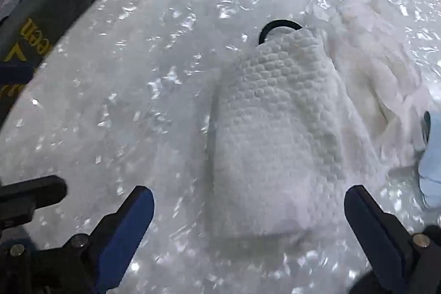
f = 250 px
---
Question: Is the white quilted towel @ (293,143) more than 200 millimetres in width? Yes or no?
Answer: No

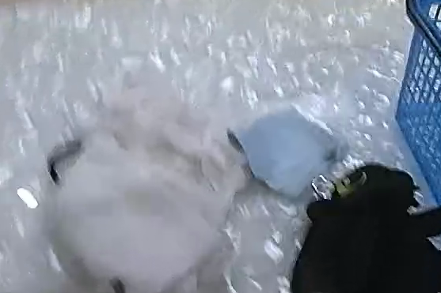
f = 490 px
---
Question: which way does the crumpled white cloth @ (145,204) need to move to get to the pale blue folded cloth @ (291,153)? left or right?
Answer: Right

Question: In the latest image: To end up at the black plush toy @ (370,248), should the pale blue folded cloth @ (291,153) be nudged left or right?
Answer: Right

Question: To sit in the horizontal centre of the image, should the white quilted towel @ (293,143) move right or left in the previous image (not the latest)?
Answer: Left

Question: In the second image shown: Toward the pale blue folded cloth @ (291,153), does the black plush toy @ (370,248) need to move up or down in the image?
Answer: Up

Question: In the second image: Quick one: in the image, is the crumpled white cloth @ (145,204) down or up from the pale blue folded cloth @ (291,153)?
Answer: Down

